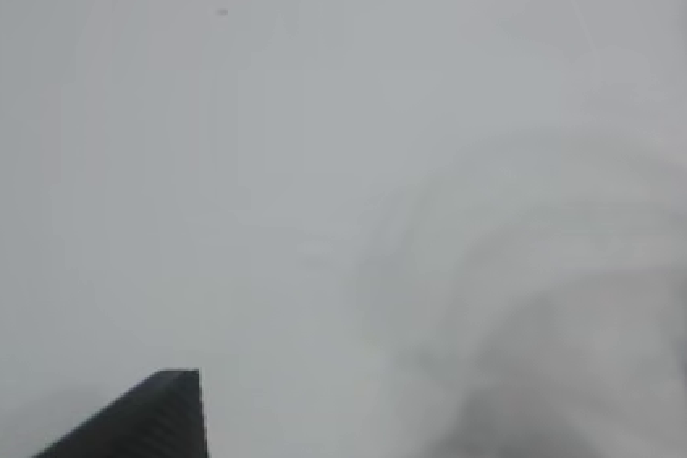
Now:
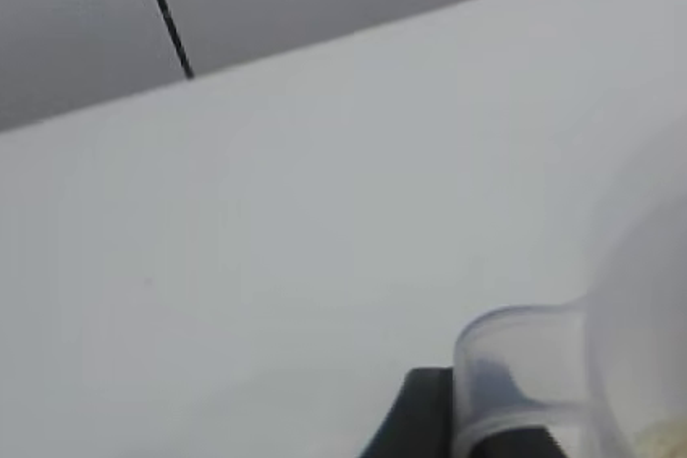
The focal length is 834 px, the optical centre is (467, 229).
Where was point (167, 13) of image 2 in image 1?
out of view
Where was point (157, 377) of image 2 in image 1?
[219, 113]
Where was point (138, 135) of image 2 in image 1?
out of view
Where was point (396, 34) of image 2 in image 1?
out of view
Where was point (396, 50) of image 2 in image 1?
out of view
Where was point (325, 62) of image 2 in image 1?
out of view
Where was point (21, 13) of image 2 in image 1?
out of view
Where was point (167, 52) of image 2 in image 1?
out of view
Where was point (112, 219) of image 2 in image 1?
out of view
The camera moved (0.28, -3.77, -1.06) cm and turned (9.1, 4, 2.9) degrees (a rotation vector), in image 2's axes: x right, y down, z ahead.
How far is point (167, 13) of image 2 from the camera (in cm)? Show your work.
Same point in image 1: out of view, so can't triangulate
Estimated depth: about 42.3 cm
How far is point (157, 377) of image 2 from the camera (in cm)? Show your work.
Same point in image 1: (219, 113)
Lens distortion: small
Without the rotation = (219, 113) rotated by (-9.1, -4, -2.9) degrees = (154, 259)
Disparity in y = 259 - 377 = -118 px
Pixels from centre = 259 - 229 = 30 px
Depth = (focal length * move down - pixels from centre * move ahead) / disparity = (834 * (-3.77) - 30 * (-1.06)) / (-118) = (-3144.18 - (-31.8)) / (-118) = -3112.38 / (-118) = 26.4 cm
